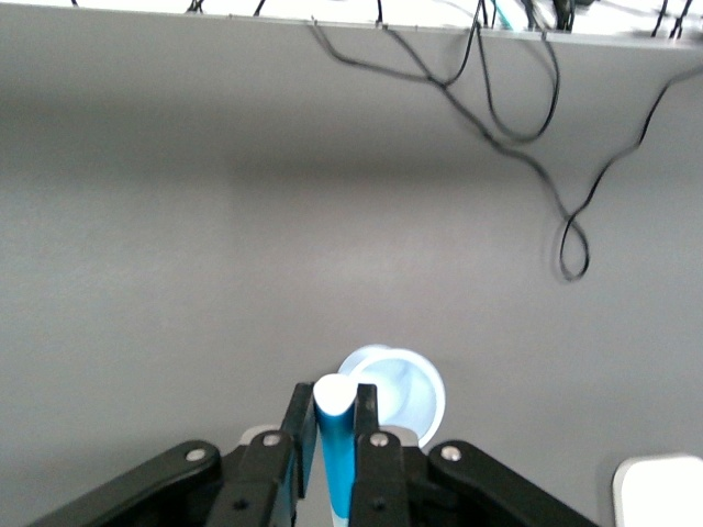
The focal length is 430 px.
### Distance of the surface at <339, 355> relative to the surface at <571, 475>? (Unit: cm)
30.3 centimetres

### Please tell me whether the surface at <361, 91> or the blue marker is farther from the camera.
the surface at <361, 91>

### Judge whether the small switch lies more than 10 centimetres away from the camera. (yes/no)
I can't find the small switch in this picture.

